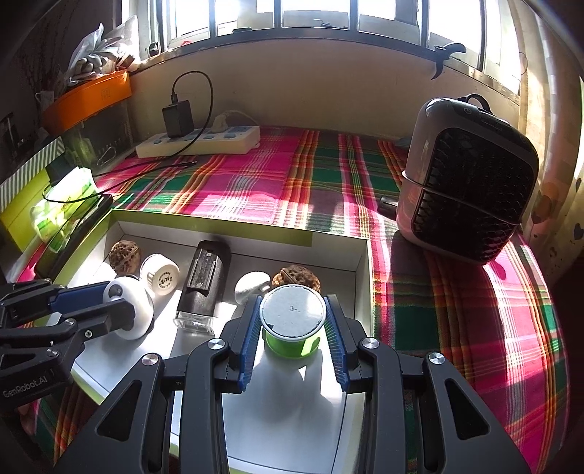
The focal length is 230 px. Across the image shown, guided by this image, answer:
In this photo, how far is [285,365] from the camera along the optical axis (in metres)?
0.12

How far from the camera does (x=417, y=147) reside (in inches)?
5.42

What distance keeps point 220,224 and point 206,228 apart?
1.4 centimetres

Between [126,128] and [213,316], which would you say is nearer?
[213,316]

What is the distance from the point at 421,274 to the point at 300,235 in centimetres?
10.7

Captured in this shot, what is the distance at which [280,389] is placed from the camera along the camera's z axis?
108 millimetres

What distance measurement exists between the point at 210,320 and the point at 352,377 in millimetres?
90

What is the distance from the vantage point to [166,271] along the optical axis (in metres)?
0.14

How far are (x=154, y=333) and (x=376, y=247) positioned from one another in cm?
19.0

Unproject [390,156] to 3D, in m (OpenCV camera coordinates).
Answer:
(0.166, -0.145, 0.327)

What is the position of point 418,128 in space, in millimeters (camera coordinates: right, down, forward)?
(96, -86, 131)

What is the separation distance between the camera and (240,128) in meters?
0.35

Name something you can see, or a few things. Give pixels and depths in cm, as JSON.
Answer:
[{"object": "dark fan heater", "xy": [471, 182], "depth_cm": 11.7}]

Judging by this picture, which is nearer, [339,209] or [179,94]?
[339,209]

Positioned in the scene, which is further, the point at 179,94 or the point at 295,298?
the point at 179,94

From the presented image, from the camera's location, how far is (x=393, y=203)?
8.51 inches

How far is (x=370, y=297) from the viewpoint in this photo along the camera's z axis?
0.11 m

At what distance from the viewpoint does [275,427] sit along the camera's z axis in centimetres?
9.2
